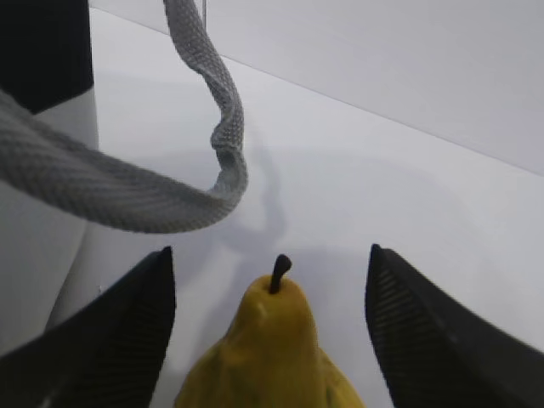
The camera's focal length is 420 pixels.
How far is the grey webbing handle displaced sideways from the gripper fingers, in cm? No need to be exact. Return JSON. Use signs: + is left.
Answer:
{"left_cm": 3}
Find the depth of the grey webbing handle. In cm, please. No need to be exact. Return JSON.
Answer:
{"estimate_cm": 9}
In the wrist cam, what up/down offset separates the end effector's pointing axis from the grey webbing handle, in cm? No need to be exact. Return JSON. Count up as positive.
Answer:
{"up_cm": 4}
